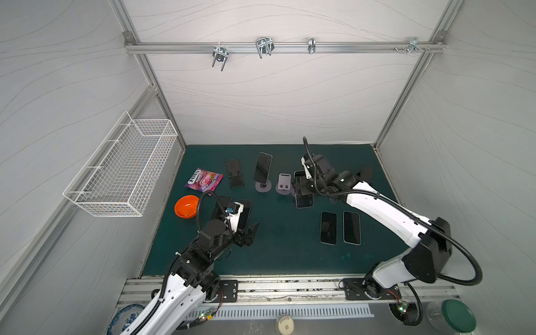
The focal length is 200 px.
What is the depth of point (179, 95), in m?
1.009
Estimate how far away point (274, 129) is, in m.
1.157
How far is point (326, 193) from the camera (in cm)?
57.5
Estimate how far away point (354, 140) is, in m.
1.219
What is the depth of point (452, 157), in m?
0.764
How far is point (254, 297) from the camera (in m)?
0.743
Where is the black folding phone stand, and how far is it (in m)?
(233, 166), 1.022 m
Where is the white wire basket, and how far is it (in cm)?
(126, 167), 72.4 cm
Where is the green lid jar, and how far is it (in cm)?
(450, 316), 61.9 cm
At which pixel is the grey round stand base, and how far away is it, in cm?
(261, 187), 105.4 cm
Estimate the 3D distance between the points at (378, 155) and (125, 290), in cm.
140.3
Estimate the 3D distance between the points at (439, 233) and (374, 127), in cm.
87.1
